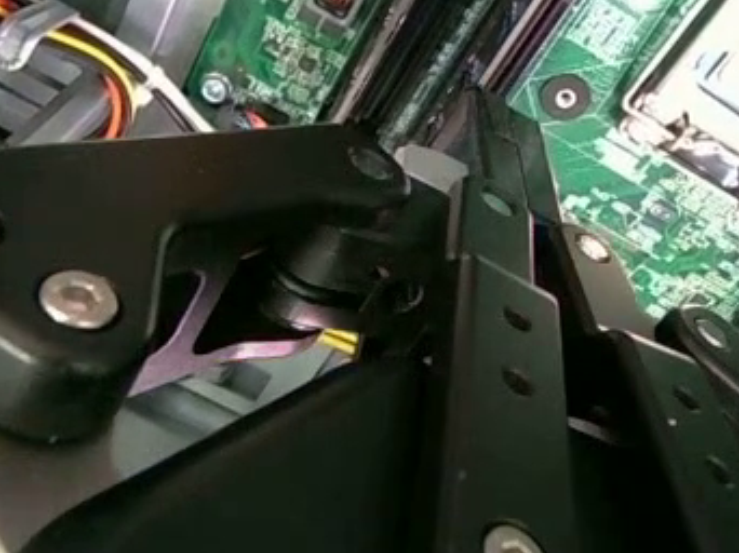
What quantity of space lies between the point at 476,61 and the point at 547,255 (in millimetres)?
75

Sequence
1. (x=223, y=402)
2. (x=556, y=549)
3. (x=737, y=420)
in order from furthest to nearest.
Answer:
(x=223, y=402), (x=737, y=420), (x=556, y=549)

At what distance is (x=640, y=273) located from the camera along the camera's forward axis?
224 mm

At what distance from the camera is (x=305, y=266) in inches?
4.33

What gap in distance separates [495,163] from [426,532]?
0.08 meters

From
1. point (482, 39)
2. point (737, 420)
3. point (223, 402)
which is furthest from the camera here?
point (223, 402)

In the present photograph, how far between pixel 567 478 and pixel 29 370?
0.147 feet

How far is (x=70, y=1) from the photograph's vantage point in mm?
221

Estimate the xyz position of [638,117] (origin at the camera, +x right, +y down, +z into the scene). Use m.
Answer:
(0.063, -0.037, 0.194)

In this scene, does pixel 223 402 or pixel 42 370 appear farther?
pixel 223 402

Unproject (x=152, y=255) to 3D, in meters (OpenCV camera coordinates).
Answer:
(-0.020, -0.002, 0.082)

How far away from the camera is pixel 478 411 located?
0.08 metres

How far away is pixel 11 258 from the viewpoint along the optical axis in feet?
0.25

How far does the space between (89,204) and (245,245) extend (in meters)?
0.02

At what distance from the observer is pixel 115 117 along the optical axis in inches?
7.67

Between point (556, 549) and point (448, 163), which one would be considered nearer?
point (556, 549)

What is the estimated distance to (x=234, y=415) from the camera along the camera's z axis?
0.30 m

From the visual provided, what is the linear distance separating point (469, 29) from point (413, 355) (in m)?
0.12

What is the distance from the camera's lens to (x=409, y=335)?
0.10 meters

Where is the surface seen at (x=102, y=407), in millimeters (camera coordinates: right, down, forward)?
(-22, 11, 74)

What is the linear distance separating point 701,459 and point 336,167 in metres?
0.06

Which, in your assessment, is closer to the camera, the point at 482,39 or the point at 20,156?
the point at 20,156

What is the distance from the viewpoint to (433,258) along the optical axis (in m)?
0.11
